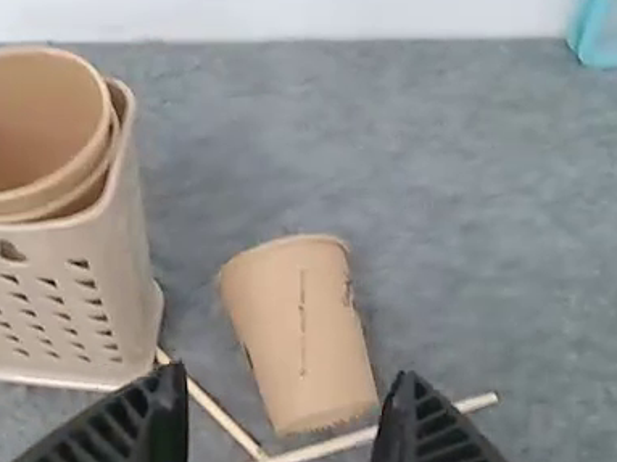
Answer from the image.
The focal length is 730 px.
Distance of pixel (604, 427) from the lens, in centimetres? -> 39.0
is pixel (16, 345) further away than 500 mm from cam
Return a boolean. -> false
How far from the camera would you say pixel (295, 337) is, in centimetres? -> 34.4
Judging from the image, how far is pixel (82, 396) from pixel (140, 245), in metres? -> 0.106
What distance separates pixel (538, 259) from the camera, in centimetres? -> 44.1
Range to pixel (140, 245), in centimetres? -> 32.0
